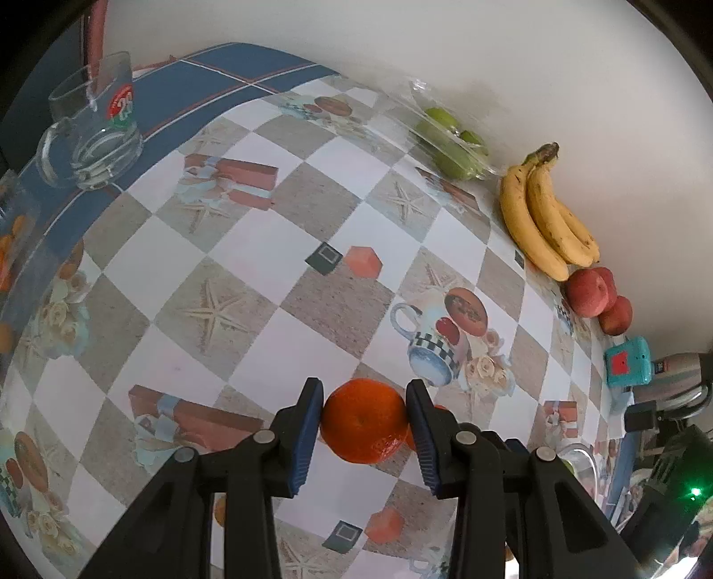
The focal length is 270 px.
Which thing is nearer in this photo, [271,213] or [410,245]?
[271,213]

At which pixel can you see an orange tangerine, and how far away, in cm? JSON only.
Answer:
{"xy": [363, 421], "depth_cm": 10.6}

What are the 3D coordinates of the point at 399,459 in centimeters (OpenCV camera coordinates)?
(2.8, 10.5, 17.5)

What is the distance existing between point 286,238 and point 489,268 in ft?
0.678

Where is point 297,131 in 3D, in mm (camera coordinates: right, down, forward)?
(-65, -187, 230)

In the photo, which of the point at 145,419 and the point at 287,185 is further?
the point at 287,185

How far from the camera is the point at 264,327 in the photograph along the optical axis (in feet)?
0.564

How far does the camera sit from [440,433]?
80 mm

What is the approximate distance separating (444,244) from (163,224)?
0.251 meters

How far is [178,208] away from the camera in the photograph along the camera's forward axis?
170 millimetres

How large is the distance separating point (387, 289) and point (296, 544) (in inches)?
7.97

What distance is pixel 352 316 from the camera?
197 mm

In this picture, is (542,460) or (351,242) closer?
(542,460)

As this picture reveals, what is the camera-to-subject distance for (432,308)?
0.739 ft

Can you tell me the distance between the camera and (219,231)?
0.179 metres

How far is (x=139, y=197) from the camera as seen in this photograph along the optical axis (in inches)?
6.24

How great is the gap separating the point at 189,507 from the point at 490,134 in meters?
0.493

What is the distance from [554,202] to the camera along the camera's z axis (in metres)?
0.265

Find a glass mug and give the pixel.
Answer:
(94, 134)
